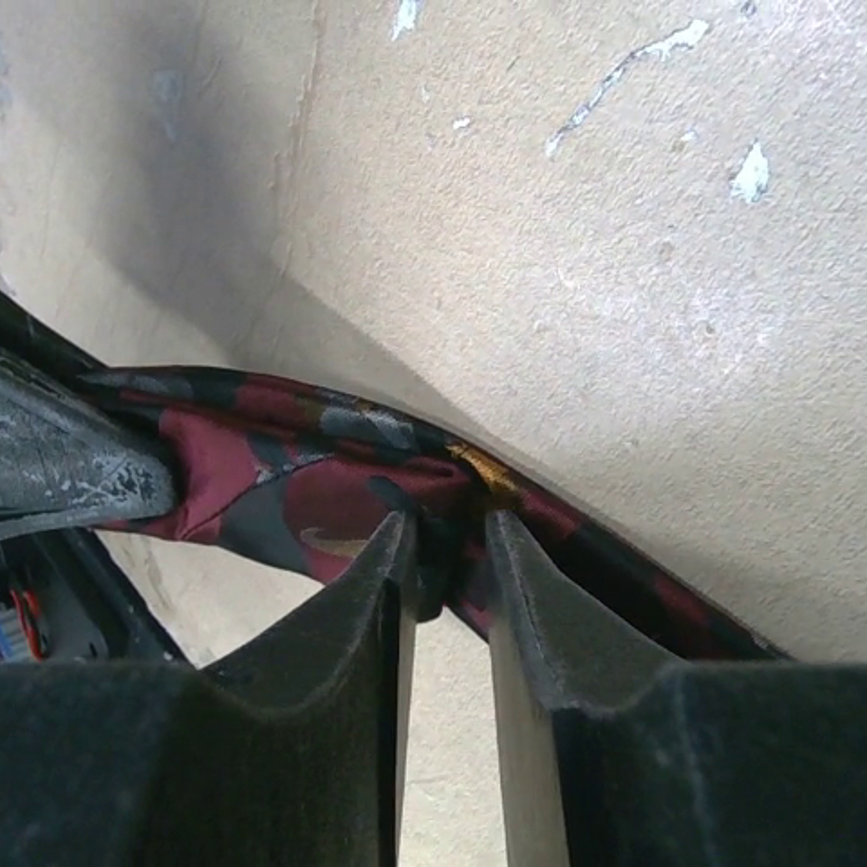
[request] fingers to the fabric at (304,459) how far
A) 3.1 cm
B) 1.7 cm
[reply] A
